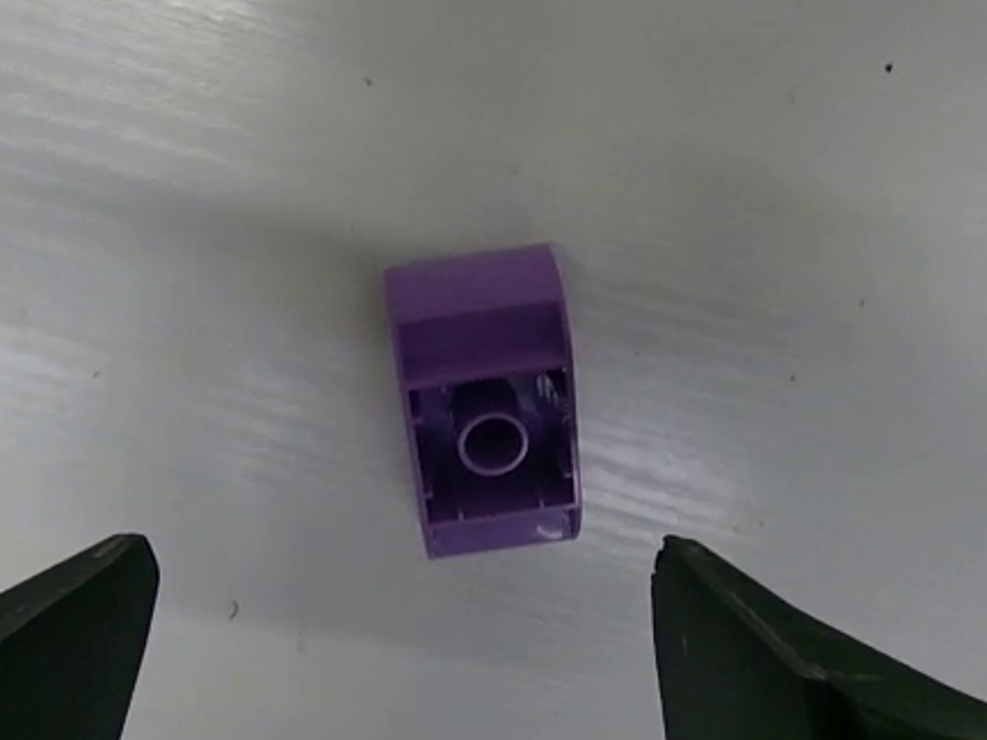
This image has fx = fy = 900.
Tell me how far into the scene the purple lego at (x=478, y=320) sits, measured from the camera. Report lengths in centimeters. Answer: 15.8 centimeters
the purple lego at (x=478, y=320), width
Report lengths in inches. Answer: 1.2 inches
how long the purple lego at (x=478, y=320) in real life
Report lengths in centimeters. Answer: 5.7 centimeters
